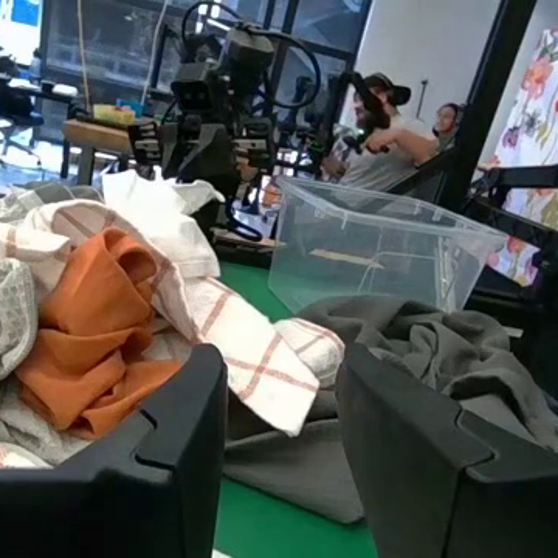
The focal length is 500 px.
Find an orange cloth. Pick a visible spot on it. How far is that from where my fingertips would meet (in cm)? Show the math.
Where the fingertips would meet: at (278, 371), depth ≈ 11.0 cm
Orange cloth: at (89, 378), depth ≈ 33.5 cm
Forward = object depth − fingertip depth = 33.5 − 11.0 = 22.5 cm
Right of the fingertips ≈ -10.6 cm
Down from the fingertips ≈ 4.5 cm
Straight-line distance = √(forward² + right² + down²) = √(22.5² + (-10.6)² + 4.5²) = 25.3 cm
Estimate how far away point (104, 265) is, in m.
0.341
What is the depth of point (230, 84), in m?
0.602
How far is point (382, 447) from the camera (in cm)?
8.0
